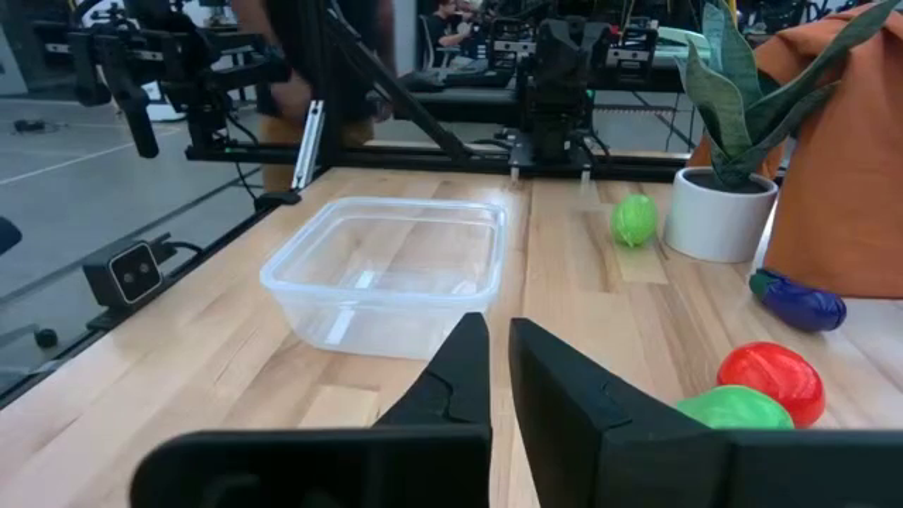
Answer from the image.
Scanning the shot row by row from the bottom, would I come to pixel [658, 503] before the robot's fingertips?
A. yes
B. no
A.
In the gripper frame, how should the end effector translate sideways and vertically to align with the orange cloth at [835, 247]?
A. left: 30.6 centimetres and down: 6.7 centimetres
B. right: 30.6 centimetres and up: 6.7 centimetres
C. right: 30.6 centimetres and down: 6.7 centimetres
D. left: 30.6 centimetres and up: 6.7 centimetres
C.
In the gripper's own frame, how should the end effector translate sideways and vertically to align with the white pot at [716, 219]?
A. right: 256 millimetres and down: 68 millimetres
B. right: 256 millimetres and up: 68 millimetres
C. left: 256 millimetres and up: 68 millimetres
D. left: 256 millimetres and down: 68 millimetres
A.
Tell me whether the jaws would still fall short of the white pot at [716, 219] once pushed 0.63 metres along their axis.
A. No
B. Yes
A.
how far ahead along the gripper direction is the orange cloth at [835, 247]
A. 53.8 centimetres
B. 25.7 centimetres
B.
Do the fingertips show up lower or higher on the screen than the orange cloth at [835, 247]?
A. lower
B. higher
A.
